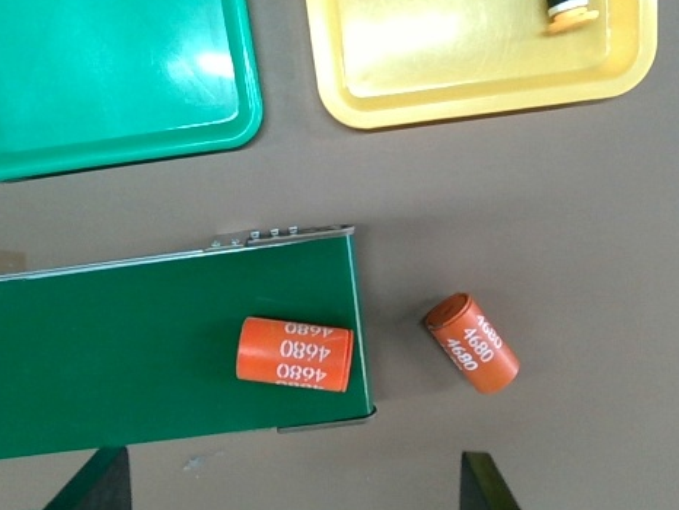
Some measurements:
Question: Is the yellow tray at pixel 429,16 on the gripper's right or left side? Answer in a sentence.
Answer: I'd say right.

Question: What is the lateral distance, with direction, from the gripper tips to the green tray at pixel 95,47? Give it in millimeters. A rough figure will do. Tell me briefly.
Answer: 183 millimetres left, roughly.

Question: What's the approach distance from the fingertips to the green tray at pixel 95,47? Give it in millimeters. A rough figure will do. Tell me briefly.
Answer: 319 millimetres from the fingertips.

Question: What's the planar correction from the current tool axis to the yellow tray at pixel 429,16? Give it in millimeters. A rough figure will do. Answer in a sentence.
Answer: It's 87 millimetres right and 221 millimetres up.

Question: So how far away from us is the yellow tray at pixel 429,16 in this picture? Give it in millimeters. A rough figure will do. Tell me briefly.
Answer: Maybe 451 millimetres.

